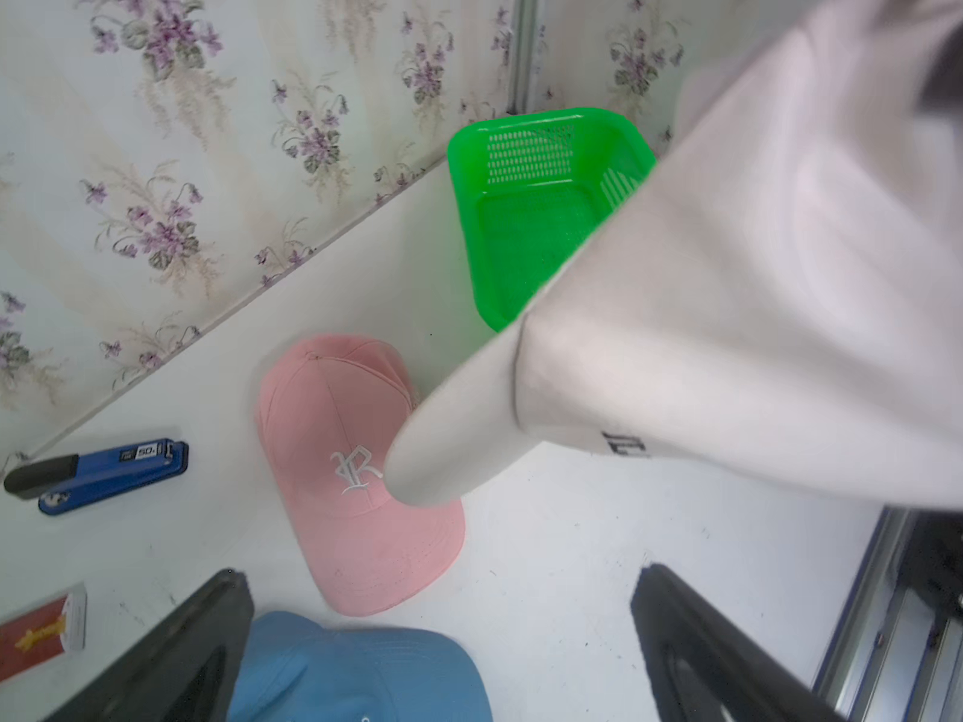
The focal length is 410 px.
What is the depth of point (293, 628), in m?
0.327
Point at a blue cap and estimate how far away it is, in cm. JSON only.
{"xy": [315, 675], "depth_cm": 28.6}
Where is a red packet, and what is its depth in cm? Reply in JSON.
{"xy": [38, 635], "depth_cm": 37.3}
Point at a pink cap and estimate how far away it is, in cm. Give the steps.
Location: (335, 404)
Edge pixels: (304, 341), (410, 596)
Apparent span = √((410 - 304)² + (596 - 341)²) = 276 px
True span ≈ 24.6 cm
Depth = focal length · true span / apparent span = 410 · 24.6 / 276 = 36.5 cm
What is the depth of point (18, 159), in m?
0.378
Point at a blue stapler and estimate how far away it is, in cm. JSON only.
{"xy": [70, 482], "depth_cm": 41.7}
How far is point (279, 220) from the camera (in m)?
0.593
